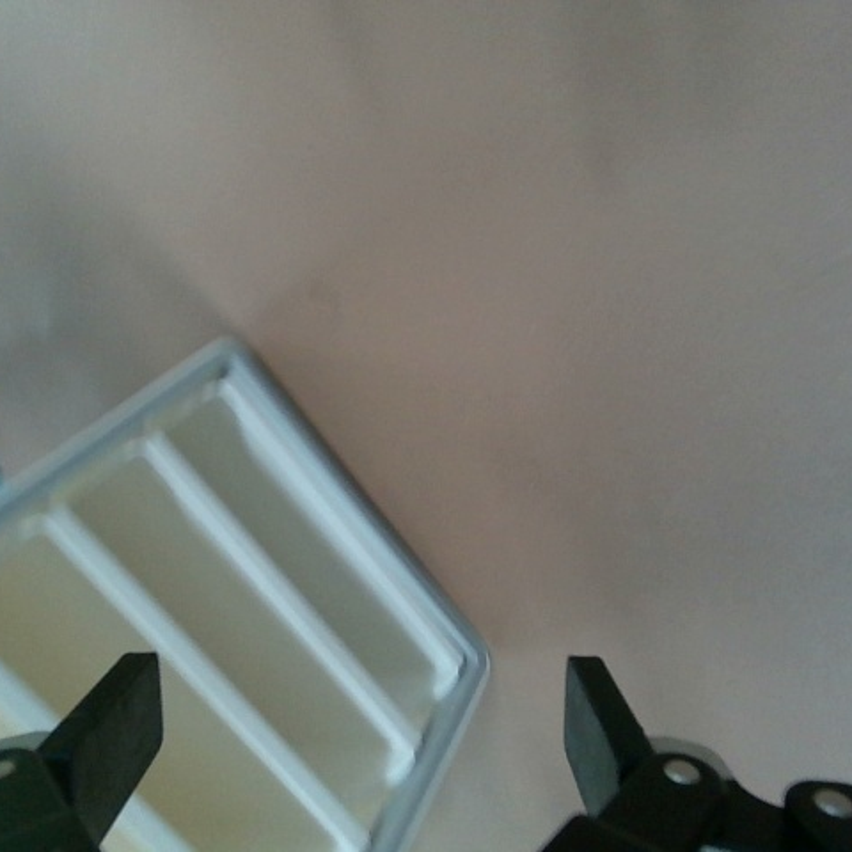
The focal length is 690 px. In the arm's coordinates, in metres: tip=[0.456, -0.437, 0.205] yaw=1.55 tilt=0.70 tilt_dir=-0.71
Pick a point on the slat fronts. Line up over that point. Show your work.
Slat fronts: pixel (279, 588)
Where the gripper would land: (598, 334)
Offset right in the image ≈ -0.143 m
Offset up in the image ≈ -0.158 m
Image right, in the arm's axes = (cos(yaw), sin(yaw)) = (cos(1.55), sin(1.55)) = (0.021, 1.000)
Image up, in the arm's axes = (-sin(yaw), cos(yaw)) = (-1.000, 0.021)
Move = offset right × image right + offset up × image up = -0.143 × (0.021, 1.000) + (-0.158) × (-1.000, 0.021) = (0.155, -0.146) m
New position = tip + move = (0.456, -0.437) + (0.155, -0.146) = (0.611, -0.583) m
Length of the move = √(0.155² + (-0.146)²) = 0.213 m
Lined up before the move (within 0.02 m)? 0.213 ≥ 0.02, so no
